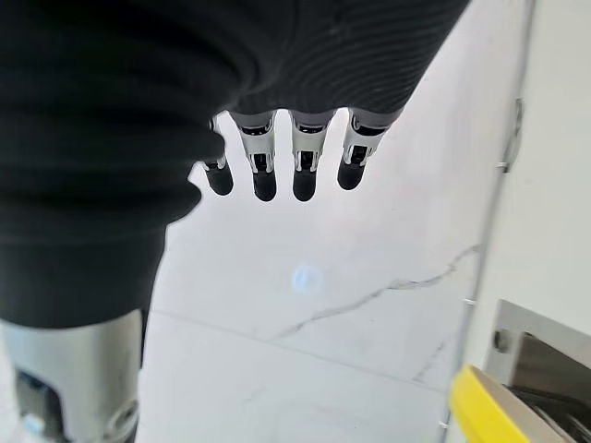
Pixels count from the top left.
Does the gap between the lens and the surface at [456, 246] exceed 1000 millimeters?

no

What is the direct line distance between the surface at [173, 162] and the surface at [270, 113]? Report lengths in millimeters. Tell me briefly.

I'd say 61 millimeters.

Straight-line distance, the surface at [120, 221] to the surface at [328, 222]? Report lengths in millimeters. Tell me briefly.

Around 458 millimeters.

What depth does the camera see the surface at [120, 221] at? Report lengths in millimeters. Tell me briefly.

I'd estimate 49 millimeters.

